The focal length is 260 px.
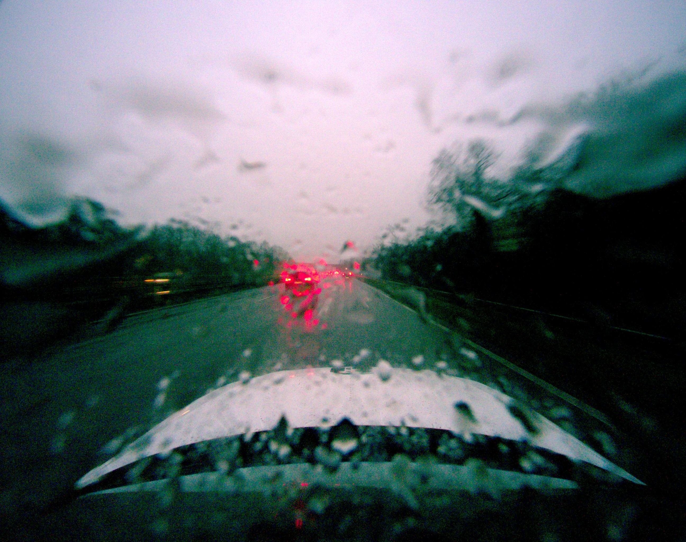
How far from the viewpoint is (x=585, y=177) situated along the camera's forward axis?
18.6 ft

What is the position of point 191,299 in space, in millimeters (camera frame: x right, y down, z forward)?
(-9337, 1747, 15342)

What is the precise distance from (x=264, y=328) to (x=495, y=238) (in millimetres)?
6432

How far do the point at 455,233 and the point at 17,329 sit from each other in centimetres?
1227

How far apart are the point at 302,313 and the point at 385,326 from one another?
29.6ft

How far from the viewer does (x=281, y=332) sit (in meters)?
6.84

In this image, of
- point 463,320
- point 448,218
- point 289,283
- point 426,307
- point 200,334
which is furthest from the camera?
point 289,283

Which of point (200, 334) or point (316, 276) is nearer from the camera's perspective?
point (200, 334)

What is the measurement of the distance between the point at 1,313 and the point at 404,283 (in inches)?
1478

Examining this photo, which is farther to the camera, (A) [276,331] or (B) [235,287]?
(B) [235,287]

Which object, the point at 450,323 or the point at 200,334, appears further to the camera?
the point at 450,323

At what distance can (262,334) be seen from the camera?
6.38 m

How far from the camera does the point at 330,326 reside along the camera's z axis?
7.26 meters

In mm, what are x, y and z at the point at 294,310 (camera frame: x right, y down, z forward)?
(-3132, 2362, 15164)

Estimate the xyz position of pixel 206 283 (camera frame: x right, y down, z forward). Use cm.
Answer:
(-1009, 100, 1831)

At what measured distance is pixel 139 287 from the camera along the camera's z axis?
13.2m

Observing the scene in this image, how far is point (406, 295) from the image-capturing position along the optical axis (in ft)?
51.0

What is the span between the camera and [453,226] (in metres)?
6.77

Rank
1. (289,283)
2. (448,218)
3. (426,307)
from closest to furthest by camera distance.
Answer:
(448,218) < (426,307) < (289,283)

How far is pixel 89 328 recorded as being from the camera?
7.45 m

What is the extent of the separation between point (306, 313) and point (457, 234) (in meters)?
10.6

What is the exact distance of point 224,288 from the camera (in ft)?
70.1

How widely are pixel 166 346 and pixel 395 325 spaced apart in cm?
547
